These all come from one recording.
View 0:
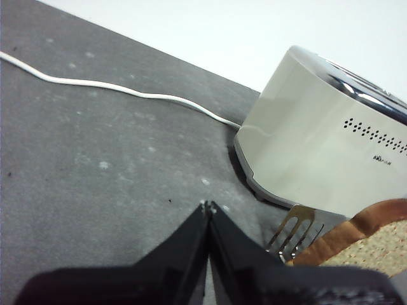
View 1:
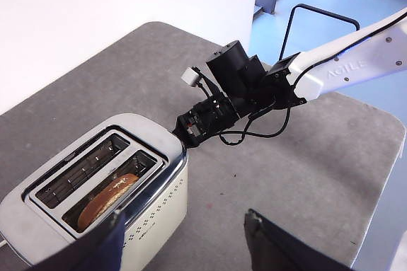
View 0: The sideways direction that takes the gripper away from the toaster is left.
